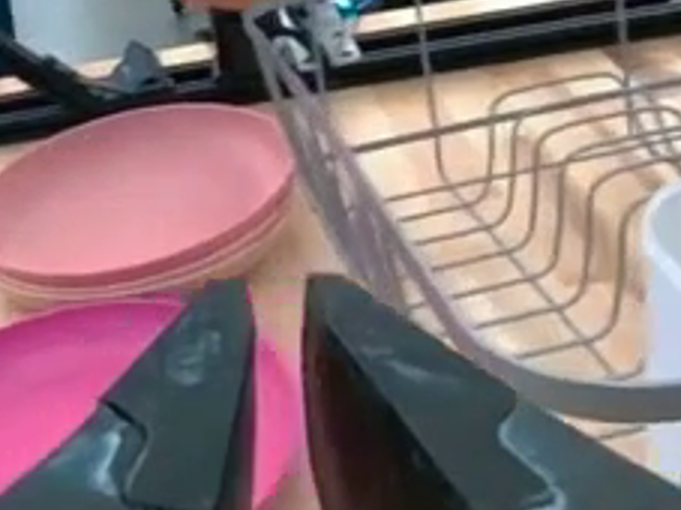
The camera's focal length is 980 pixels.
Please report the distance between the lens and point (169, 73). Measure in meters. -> 0.797m
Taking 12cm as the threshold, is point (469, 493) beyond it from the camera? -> nope
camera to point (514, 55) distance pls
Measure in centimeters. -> 77.7cm
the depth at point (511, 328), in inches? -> 18.9in
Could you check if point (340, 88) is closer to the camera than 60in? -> yep
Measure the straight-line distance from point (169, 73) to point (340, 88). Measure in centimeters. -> 14.4cm
